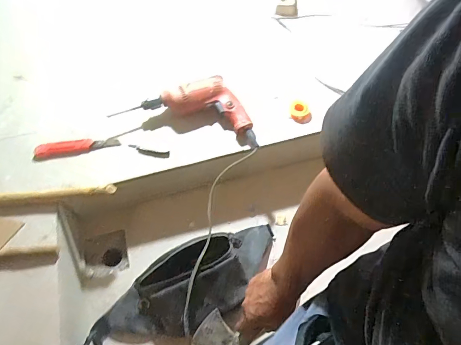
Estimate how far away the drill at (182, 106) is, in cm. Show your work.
Edge pixels: (109, 115), (258, 146)
Actual size across the view ≈ 36.8 cm
Size in the image = √((258 − 109)² + (146 − 115)²) = 152 px
Focal length ≈ 330 px
Depth = focal length × actual size / size in the image = 330 × 36.8 / 152 = 79.9 cm
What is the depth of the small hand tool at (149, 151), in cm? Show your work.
Edge pixels: (128, 146), (170, 154)
Actual size across the view ≈ 9.8 cm
Size in the image = √((170 − 128)² + (154 − 146)²) = 43 px
Depth = focal length × actual size / size in the image = 330 × 9.8 / 43 = 75.2 cm
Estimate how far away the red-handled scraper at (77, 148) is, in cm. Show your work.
Edge pixels: (33, 152), (119, 141)
Actual size across the view ≈ 20.1 cm
Size in the image = √((119 − 33)² + (152 − 141)²) = 87 px
Depth = focal length × actual size / size in the image = 330 × 20.1 / 87 = 76.2 cm
